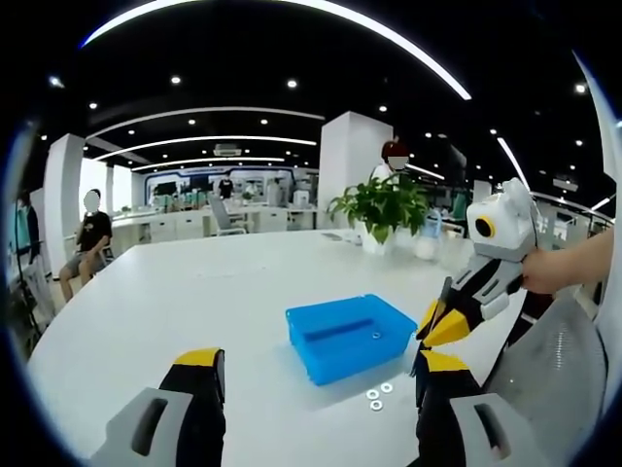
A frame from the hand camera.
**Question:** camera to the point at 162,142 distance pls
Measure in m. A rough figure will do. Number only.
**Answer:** 3.1

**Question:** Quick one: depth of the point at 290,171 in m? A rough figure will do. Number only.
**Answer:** 4.8

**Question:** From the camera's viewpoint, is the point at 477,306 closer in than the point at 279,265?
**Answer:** yes

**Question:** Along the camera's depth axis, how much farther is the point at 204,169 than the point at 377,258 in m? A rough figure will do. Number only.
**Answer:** 3.4

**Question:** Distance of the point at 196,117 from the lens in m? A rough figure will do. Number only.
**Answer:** 2.7

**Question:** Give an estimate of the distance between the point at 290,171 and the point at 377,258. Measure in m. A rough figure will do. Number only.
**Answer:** 4.6

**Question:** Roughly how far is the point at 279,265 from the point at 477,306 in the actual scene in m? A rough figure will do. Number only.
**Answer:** 0.6

